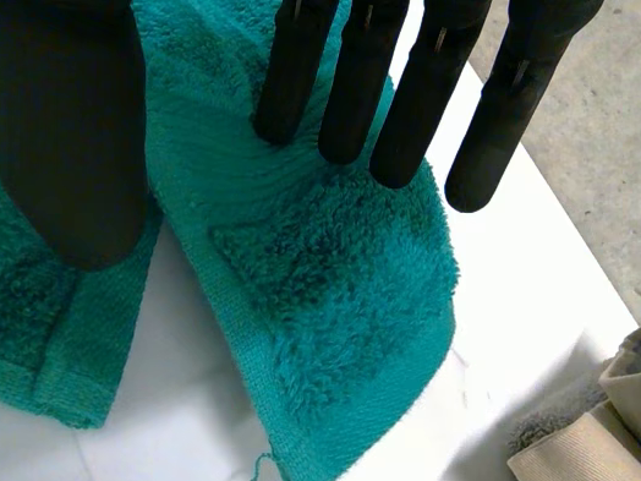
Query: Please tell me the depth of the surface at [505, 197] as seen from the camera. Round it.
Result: 38 centimetres.
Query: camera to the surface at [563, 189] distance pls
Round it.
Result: 53 centimetres.
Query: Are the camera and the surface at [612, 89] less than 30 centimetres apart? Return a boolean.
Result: False
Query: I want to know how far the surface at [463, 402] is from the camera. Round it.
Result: 20 centimetres.
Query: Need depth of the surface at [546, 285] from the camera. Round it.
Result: 34 centimetres.
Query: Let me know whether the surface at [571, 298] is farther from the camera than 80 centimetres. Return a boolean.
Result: False
